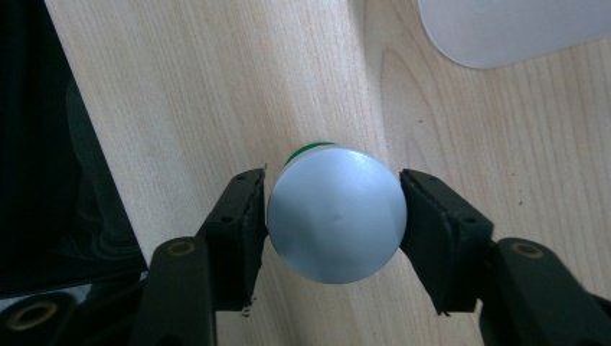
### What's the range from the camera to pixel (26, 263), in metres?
Roughly 0.240m.

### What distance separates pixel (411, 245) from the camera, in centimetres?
Roughly 8.9cm.

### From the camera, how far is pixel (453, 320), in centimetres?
Roughly 15.0cm.

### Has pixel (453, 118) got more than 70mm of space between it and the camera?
Yes.

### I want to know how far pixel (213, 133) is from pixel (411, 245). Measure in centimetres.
Roughly 9.3cm.

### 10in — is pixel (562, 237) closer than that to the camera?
Yes.

